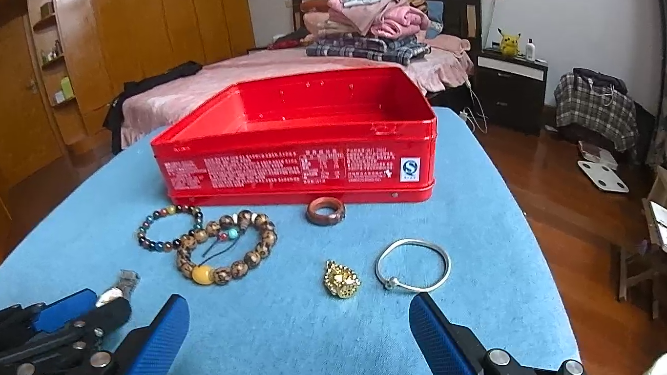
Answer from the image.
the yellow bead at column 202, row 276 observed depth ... 18.6 centimetres
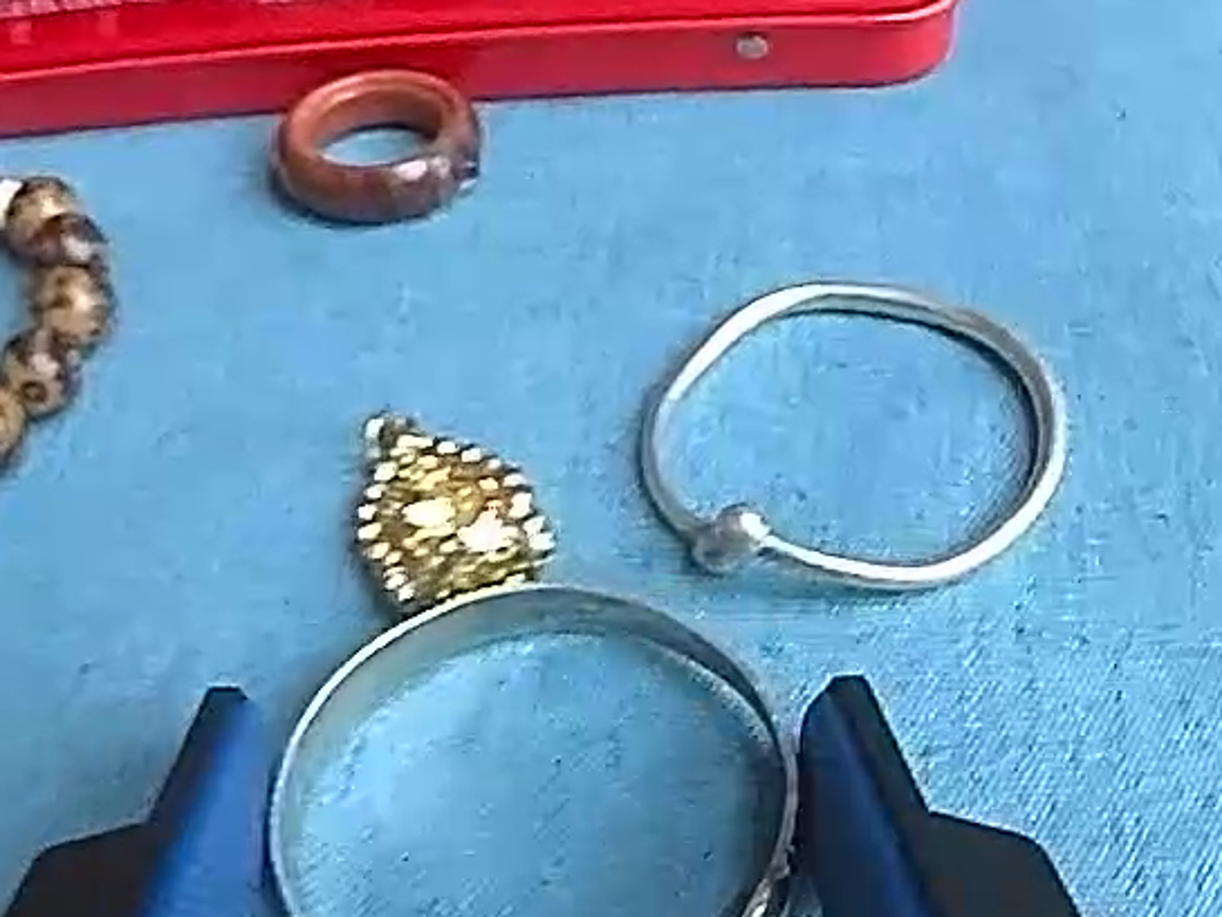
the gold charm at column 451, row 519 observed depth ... 14.5 centimetres
